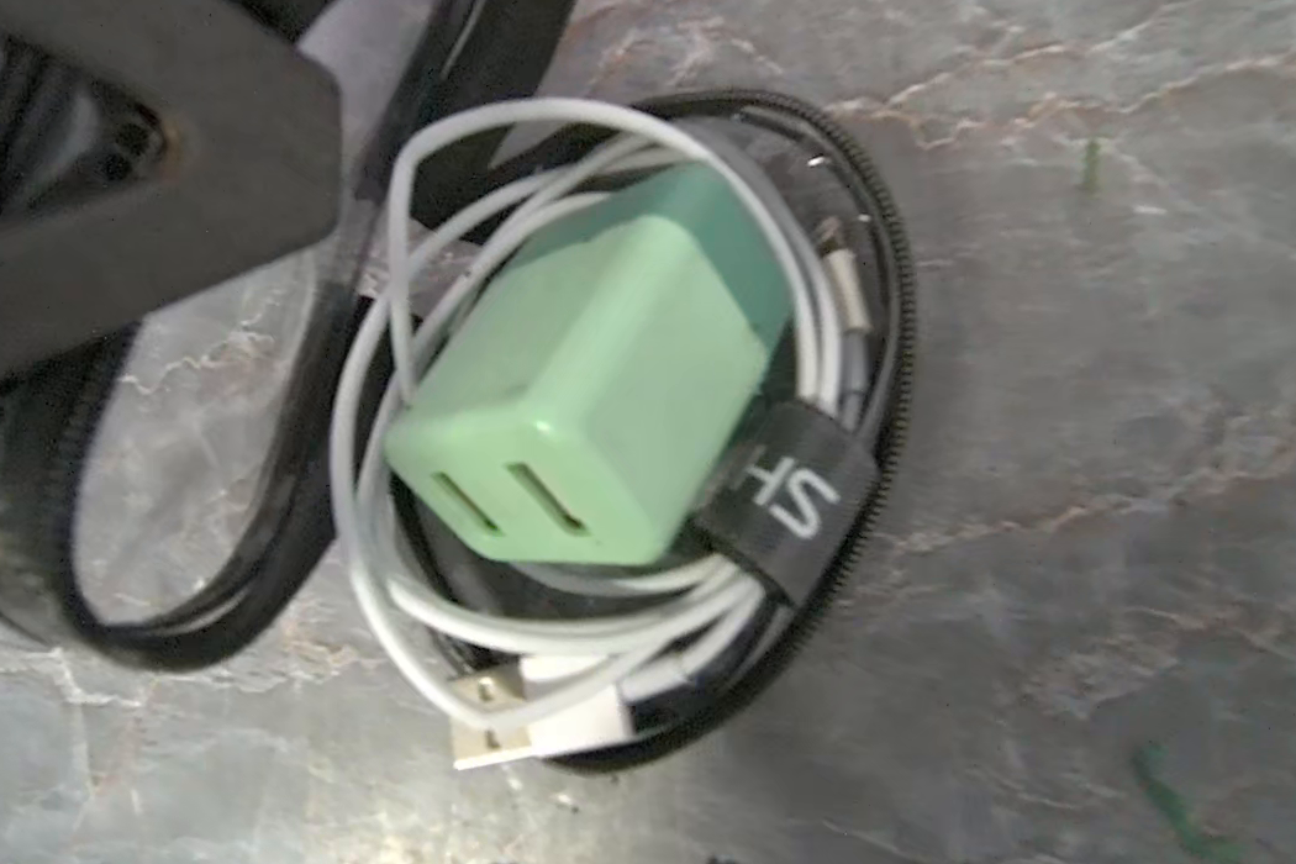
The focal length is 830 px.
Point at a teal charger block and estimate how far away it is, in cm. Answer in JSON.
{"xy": [559, 435], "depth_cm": 8.9}
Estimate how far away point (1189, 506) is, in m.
0.125
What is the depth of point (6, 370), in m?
0.065
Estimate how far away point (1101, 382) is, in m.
0.130
